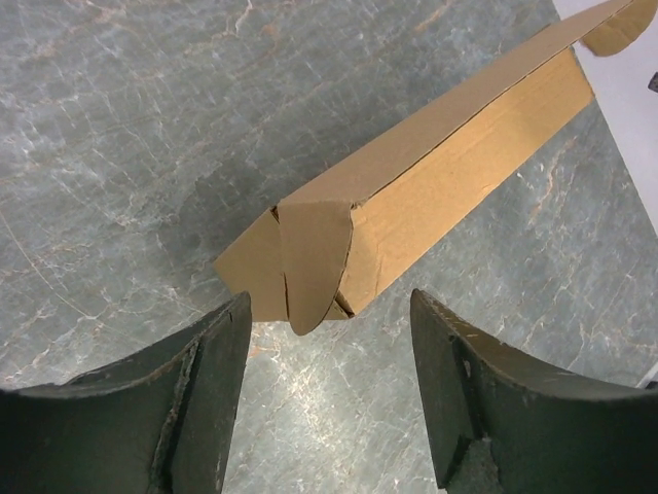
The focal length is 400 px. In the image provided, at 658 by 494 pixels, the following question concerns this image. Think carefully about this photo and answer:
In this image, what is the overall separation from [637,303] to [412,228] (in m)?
0.548

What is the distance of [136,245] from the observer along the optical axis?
12.34 inches

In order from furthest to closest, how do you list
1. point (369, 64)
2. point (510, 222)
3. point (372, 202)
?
point (510, 222)
point (369, 64)
point (372, 202)

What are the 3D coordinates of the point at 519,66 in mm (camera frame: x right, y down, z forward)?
(105, -103, 228)

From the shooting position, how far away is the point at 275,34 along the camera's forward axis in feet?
1.297

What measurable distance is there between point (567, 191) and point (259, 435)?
1.611 feet

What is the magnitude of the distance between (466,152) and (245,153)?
0.211 meters

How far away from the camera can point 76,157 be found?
1.003 feet

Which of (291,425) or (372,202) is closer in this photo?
(372,202)

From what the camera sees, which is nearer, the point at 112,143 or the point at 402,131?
the point at 402,131

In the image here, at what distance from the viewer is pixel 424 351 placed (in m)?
0.126

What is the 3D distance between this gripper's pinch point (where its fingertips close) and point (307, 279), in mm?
13

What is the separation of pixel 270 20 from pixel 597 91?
1.712 feet

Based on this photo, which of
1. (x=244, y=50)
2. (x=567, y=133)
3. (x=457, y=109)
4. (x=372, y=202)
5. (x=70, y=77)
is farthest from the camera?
(x=567, y=133)

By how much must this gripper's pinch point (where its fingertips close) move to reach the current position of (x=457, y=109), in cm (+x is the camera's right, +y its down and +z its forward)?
(6.6, -9.2, 6.1)

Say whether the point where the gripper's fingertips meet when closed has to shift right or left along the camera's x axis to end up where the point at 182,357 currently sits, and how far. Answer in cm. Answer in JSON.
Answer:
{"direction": "left", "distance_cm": 3.0}

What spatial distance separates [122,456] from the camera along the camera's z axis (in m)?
0.062

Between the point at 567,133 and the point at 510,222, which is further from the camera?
the point at 567,133

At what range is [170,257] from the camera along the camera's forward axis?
0.322m

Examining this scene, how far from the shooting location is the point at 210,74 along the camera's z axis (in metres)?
0.361

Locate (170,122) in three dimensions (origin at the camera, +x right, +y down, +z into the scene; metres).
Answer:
(-0.140, -0.106, 0.339)

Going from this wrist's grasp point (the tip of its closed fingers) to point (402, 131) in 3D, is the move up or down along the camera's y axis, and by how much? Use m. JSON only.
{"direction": "up", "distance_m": 0.082}

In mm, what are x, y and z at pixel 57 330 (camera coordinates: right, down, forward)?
(-197, 59, 283)

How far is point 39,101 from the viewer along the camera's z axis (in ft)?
0.989

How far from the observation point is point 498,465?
72 mm

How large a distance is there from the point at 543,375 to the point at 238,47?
0.392 meters

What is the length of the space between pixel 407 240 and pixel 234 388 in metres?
0.109
